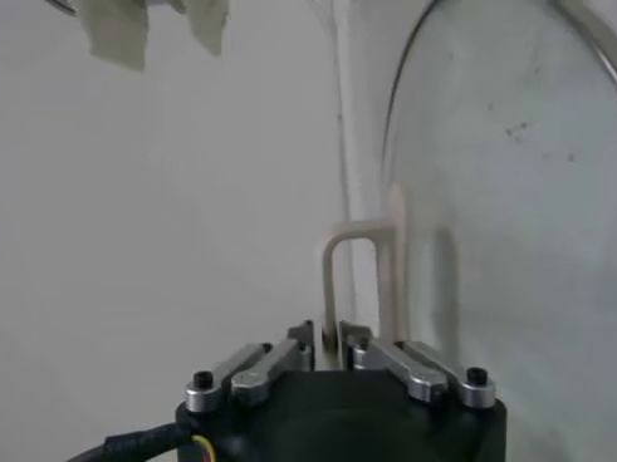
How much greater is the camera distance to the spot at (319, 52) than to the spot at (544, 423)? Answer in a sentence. Relative to the camera, the spot at (319, 52) is deeper than the spot at (544, 423) by 429 mm.
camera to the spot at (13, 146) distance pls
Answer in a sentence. The spot at (13, 146) has a depth from the camera of 585 mm.
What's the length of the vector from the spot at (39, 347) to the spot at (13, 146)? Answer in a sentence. The distance from the spot at (39, 347) to the spot at (13, 146) is 305 mm.
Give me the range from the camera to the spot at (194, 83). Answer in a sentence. The camera's distance to the spot at (194, 83) comes out to 586 mm.
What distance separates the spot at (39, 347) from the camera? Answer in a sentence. The camera is separated from the spot at (39, 347) by 628 mm.
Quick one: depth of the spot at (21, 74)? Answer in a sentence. The distance from the camera to the spot at (21, 74) is 573 mm.
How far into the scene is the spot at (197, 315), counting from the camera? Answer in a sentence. Measured from the camera, the spot at (197, 315) is 635 mm away.
